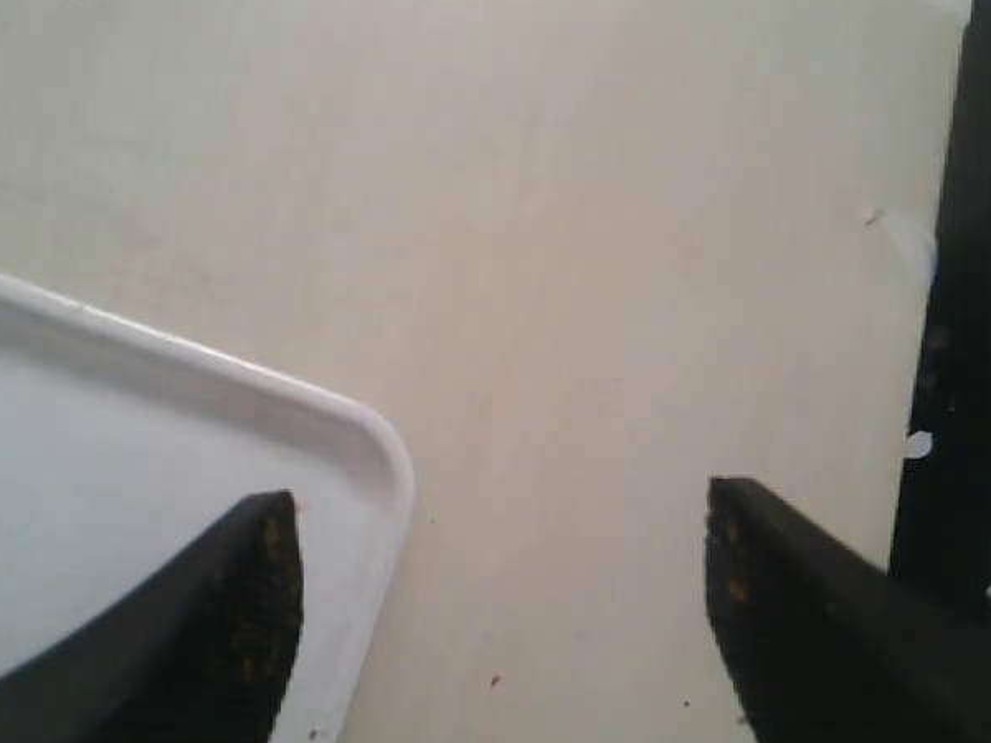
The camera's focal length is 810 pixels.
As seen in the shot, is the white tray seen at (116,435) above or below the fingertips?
above
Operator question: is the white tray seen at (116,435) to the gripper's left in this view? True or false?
true
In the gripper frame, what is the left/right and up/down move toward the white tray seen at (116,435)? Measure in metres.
left 0.112 m / down 0.043 m
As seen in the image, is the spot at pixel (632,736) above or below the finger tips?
below
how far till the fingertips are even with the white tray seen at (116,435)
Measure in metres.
0.114 m
